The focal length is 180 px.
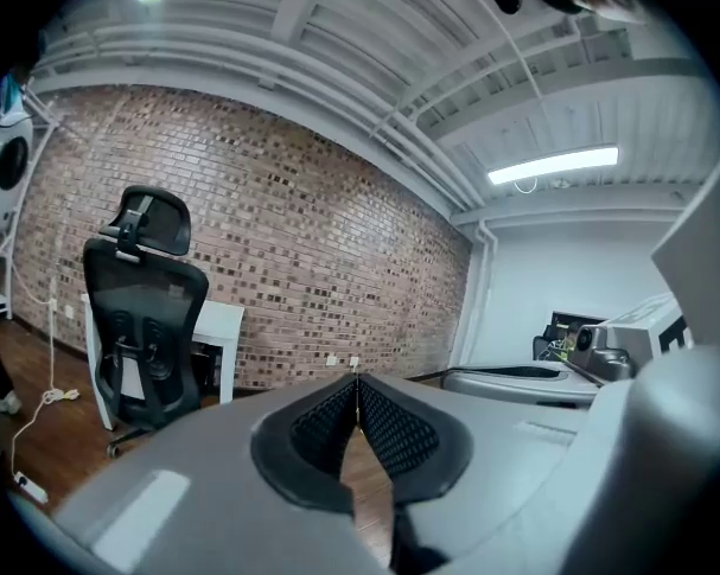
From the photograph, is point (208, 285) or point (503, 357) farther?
point (503, 357)

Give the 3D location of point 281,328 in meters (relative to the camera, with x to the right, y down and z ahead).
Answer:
(-0.610, 0.325, 1.312)

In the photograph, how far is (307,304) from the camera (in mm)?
1410

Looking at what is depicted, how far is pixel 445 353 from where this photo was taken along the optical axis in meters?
2.642

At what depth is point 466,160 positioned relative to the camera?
175.0cm

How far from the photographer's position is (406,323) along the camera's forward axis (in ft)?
6.704

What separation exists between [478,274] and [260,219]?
309.3 centimetres

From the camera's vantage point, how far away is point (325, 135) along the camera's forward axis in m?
1.320

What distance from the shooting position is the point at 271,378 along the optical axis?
128.4 cm

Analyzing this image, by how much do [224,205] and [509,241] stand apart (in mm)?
3372

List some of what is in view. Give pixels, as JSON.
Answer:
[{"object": "chair", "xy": [146, 332]}]

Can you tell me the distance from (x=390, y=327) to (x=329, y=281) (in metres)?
0.883

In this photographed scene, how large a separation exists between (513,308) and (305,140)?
3.069 meters

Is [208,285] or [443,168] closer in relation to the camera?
[208,285]

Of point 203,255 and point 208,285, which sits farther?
point 203,255

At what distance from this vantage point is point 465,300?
2.735 metres

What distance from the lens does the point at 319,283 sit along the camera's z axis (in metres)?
1.452

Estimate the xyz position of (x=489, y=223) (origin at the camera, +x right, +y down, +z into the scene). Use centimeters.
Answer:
(182.9, -91.0, 213.6)
